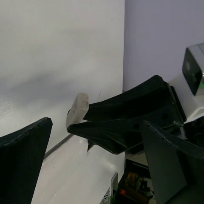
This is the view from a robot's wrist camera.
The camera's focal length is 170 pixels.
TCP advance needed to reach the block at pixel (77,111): 3.6 centimetres
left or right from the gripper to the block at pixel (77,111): left
